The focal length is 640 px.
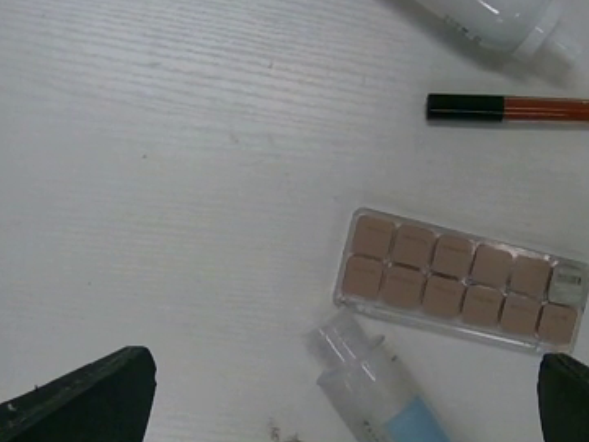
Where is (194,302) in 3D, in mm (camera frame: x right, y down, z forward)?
(-50, 42, 328)

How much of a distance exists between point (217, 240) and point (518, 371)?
171 mm

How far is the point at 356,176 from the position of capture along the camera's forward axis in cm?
32.9

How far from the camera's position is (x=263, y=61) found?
13.07 inches

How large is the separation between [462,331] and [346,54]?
154 millimetres

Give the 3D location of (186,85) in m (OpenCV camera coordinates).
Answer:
(-0.052, -0.066, 0.332)

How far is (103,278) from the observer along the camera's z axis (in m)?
0.329

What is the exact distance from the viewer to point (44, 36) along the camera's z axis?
33.4 centimetres

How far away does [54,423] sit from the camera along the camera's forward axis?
107 millimetres

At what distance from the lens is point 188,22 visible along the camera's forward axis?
1.093ft

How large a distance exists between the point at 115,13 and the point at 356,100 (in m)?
0.125

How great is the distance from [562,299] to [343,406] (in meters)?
0.125

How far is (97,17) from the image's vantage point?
334mm

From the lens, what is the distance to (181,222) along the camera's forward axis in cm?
32.9

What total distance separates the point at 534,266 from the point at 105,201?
0.715 feet

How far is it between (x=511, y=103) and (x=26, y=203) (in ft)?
0.805

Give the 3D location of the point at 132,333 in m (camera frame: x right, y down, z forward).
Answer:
(-0.081, 0.057, 0.328)

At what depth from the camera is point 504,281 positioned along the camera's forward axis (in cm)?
31.3
